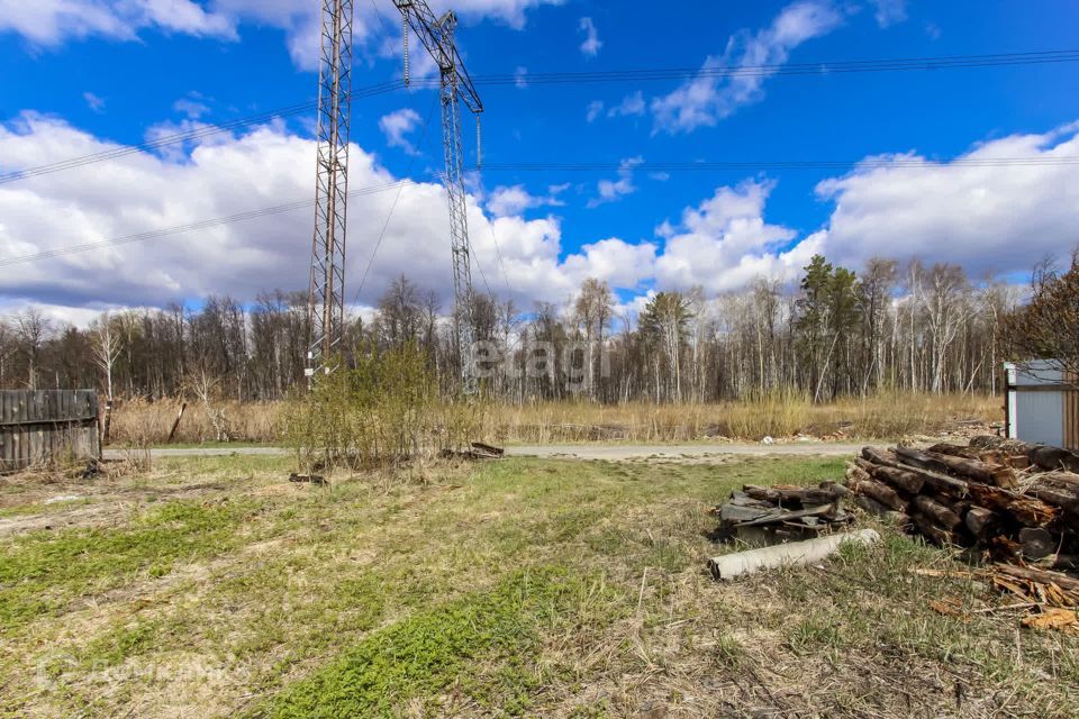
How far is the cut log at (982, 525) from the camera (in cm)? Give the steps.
Endpoints: (964, 523), (1000, 523)
Real size ≈ 28.9 cm
Size in pixels = 1000 − 964 = 36 px
Focal length ≈ 470 px
Depth = focal length × real size ÷ size in pixels = 470 × 28.9 ÷ 36 = 377.3 cm
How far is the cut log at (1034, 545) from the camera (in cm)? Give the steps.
Endpoints: (1018, 543), (1055, 543)
Real size ≈ 27.1 cm
Size in pixels = 1055 − 1018 = 37 px
Depth = focal length × real size ÷ size in pixels = 470 × 27.1 ÷ 37 = 344.2 cm
